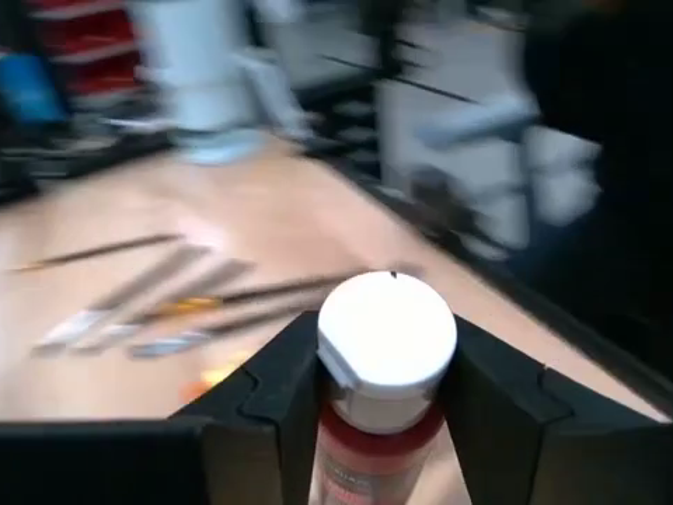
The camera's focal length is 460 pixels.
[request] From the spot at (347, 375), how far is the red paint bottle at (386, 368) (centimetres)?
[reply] approximately 0.8 cm
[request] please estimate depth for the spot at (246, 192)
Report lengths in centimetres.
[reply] approximately 51.3 cm
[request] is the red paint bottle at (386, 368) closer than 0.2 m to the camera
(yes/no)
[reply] yes
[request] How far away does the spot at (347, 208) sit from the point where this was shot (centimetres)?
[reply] approximately 45.0 cm
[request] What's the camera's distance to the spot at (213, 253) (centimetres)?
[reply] approximately 42.0 cm
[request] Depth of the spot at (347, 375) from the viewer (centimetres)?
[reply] approximately 8.9 cm
